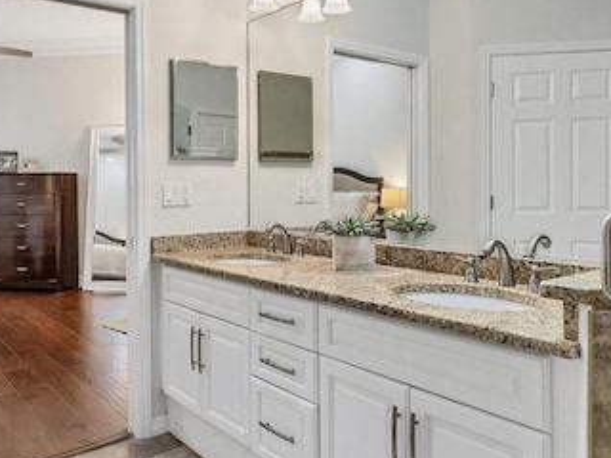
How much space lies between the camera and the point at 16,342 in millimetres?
3855

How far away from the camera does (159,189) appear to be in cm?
257

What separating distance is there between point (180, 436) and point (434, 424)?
4.89 feet

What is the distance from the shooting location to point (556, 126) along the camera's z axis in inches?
72.5

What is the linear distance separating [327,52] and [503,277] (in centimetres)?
135

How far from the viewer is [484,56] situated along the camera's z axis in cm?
200

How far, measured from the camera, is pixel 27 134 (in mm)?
5825

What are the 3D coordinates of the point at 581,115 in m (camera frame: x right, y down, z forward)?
(0.84, -0.36, 1.77)

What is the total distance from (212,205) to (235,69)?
0.74 meters

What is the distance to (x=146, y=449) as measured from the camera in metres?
2.45

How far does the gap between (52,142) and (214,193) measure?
13.1 feet

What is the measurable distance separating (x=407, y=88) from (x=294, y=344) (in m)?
1.15

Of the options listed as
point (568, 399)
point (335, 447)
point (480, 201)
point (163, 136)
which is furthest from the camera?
point (163, 136)

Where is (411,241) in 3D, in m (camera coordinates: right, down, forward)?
(0.42, 0.04, 2.26)

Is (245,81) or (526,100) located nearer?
(526,100)

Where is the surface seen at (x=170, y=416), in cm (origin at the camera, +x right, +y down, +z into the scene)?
(-66, 90, 261)

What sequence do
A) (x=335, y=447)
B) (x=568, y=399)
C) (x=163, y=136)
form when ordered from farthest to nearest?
(x=163, y=136)
(x=335, y=447)
(x=568, y=399)

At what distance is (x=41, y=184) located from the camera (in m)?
5.59

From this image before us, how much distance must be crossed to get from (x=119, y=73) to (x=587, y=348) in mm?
5678

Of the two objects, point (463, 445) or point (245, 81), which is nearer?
point (463, 445)

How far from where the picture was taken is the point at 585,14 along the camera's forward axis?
1734 mm

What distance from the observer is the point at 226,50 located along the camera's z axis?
9.16ft

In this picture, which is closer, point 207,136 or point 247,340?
point 247,340
